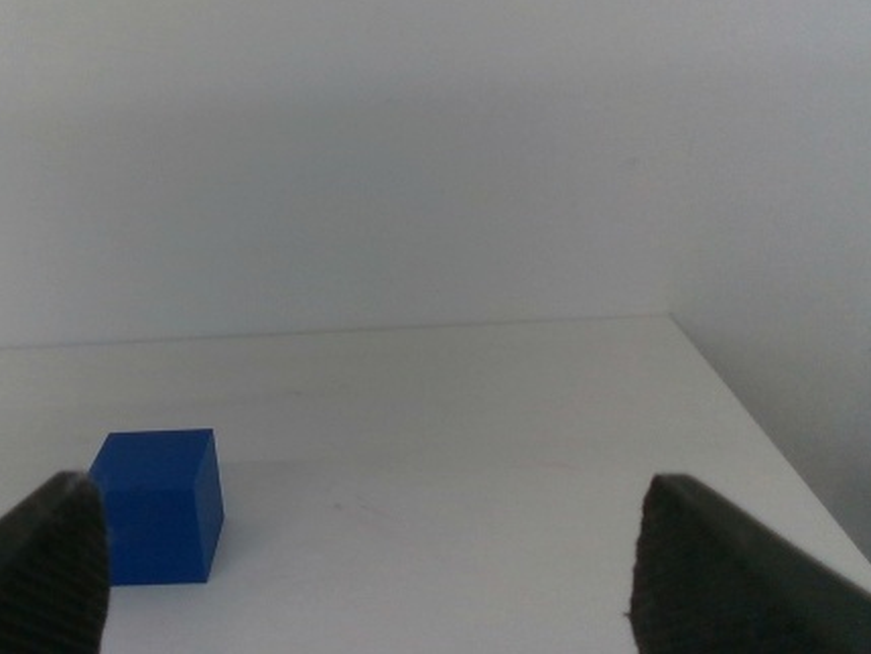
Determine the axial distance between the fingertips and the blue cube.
Roughly 0.249m.
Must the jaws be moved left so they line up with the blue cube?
Yes
